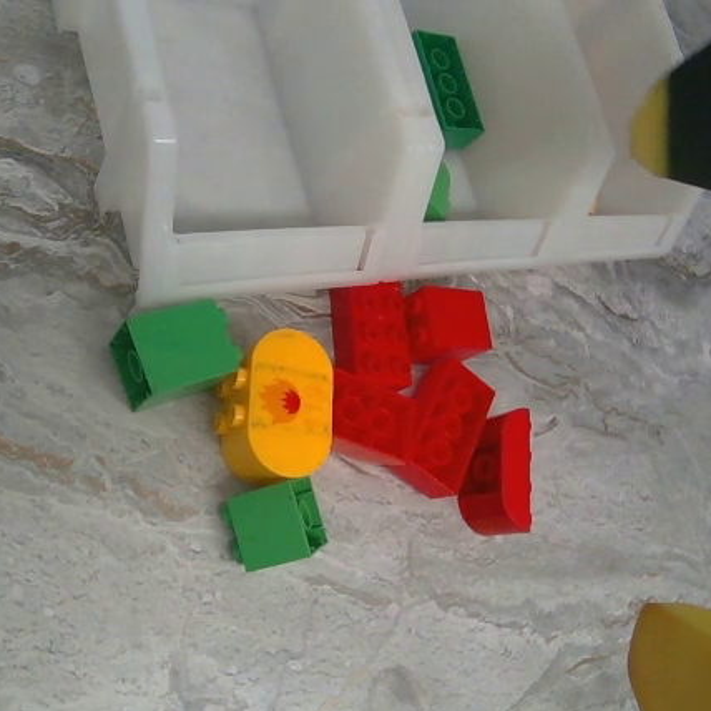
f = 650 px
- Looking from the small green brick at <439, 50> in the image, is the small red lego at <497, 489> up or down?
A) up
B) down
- B) down
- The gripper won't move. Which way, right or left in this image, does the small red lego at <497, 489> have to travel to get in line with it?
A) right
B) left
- B) left
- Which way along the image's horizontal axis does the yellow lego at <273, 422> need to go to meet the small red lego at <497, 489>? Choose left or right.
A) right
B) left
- A) right
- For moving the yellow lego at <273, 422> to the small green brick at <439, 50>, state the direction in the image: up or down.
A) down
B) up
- B) up
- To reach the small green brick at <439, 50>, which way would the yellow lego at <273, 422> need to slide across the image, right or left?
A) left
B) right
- B) right
